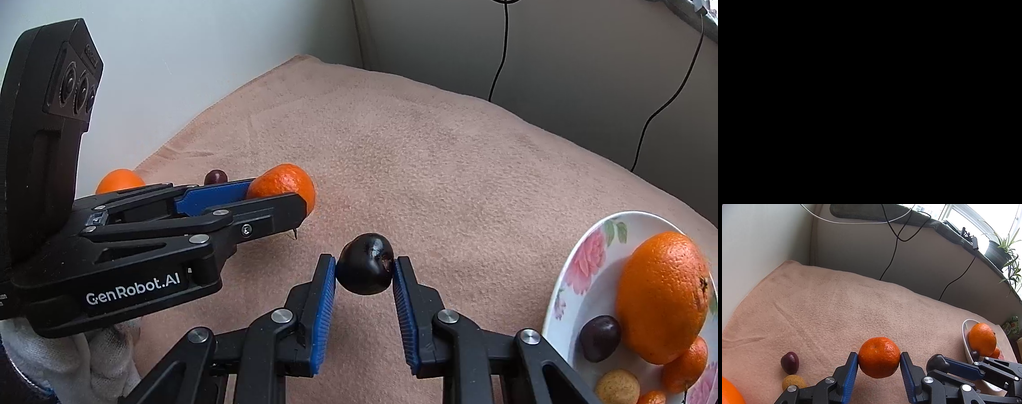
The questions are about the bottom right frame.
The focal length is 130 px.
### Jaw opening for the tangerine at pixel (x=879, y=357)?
I'd say 38 mm.

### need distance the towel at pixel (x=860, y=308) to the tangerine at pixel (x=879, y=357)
Just about 115 mm.

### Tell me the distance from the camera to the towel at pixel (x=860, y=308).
Approximately 205 mm.

